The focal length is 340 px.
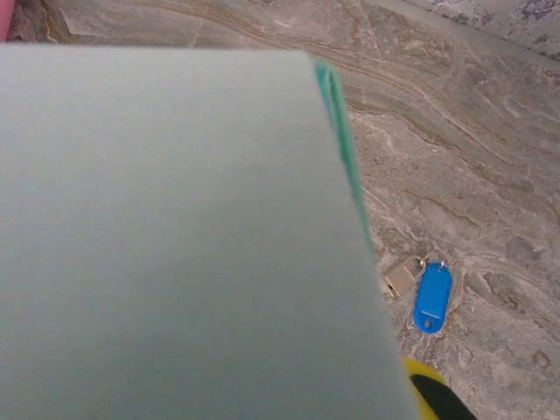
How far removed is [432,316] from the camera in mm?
231

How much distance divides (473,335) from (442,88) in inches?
7.82

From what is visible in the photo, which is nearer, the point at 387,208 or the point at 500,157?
the point at 387,208

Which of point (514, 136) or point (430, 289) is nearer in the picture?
point (430, 289)

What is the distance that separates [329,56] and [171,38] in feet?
0.401

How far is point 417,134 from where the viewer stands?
272 mm

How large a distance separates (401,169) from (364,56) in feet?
0.332

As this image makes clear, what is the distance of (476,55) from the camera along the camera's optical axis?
0.309 metres

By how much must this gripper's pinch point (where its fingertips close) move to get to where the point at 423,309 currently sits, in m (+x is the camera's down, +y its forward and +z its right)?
(0.032, 0.138, 0.096)

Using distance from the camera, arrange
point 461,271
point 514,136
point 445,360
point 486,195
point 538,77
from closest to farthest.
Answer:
point 445,360 → point 461,271 → point 486,195 → point 514,136 → point 538,77

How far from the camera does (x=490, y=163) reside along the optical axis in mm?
279

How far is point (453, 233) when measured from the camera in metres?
0.254

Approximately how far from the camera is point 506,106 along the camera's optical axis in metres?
0.300

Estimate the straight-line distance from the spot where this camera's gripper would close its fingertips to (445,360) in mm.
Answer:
185

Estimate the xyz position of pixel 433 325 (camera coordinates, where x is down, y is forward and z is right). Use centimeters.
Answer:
(7.8, 23.0, 10.3)

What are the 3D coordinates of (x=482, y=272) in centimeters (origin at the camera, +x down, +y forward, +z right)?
(4.6, 25.1, 14.9)

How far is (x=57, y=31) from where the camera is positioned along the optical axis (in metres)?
0.231

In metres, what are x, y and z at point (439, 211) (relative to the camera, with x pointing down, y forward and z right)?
(0.001, 0.257, 0.120)

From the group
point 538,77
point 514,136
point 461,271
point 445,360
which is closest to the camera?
point 445,360

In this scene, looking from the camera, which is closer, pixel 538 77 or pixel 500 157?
pixel 500 157

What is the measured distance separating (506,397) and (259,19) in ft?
1.076

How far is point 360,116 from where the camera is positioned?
10.40 inches

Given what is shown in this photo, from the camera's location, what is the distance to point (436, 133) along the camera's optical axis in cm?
27.6

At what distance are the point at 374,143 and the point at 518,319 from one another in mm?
166

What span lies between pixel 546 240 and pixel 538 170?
61 millimetres

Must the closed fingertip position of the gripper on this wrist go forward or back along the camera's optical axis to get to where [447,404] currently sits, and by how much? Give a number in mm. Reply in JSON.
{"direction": "back", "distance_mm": 38}

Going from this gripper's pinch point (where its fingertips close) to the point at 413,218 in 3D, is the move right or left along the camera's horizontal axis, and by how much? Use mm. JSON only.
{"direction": "right", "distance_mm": 96}
